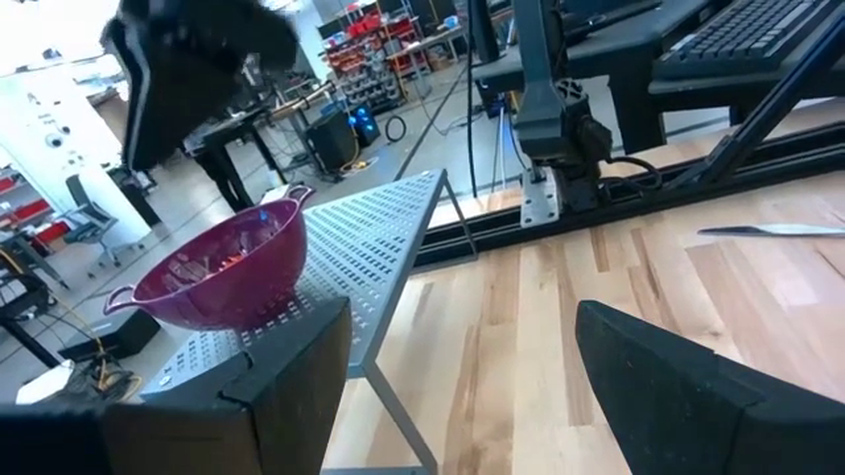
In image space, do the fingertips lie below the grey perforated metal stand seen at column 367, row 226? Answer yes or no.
yes
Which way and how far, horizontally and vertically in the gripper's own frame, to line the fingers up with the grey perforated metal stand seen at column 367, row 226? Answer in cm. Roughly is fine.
7 left / 9 down
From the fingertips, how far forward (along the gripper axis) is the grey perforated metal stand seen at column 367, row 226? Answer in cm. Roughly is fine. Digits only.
34
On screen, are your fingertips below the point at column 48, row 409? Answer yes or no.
no
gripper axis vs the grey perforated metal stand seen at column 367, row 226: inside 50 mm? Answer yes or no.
no
